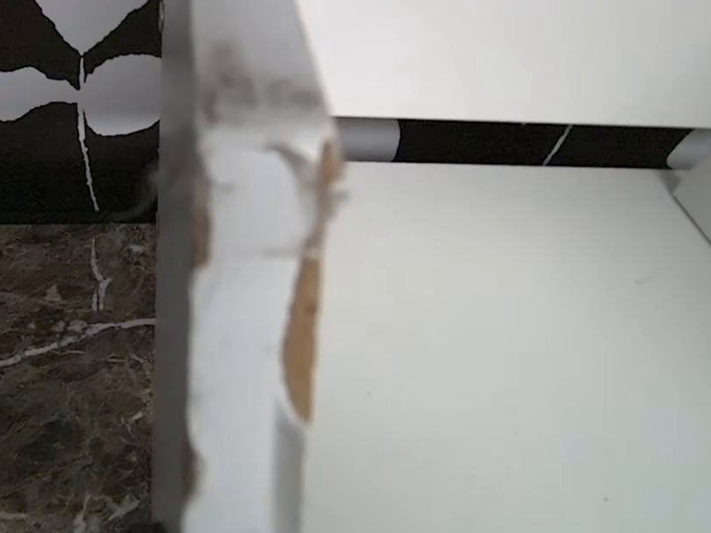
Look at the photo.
Prompt: Give me the depth of the spot at [556, 67].
Response: 188mm

Prompt: Give me the range from the camera to the spot at [542, 208].
Response: 236mm

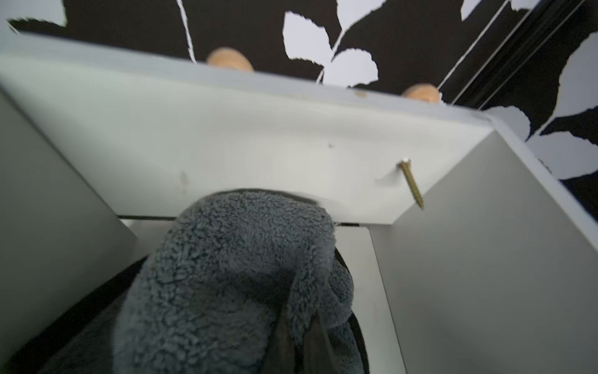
Prompt: Give me the depth of the spot at [431, 127].
Response: 87mm

Prompt: Give me the range from the camera to the spot at [417, 268].
Response: 130mm

